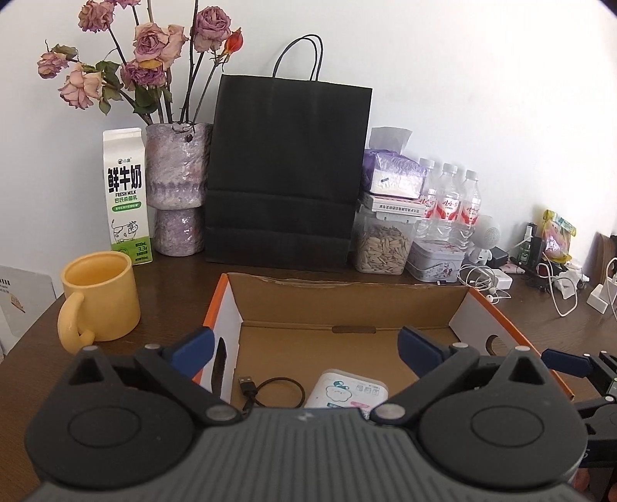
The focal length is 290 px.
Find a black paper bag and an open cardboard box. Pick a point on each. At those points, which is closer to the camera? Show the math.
Black paper bag: pixel (285, 173), depth ≈ 45.6 cm
Open cardboard box: pixel (347, 304), depth ≈ 34.6 cm
Depths: 34.6 < 45.6
Closer to the camera: open cardboard box
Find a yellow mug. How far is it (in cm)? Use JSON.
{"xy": [102, 297], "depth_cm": 24.9}
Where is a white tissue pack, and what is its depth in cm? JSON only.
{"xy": [349, 390], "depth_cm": 21.4}
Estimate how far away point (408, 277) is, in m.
0.533
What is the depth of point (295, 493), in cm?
3.6
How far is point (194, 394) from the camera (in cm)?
6.5
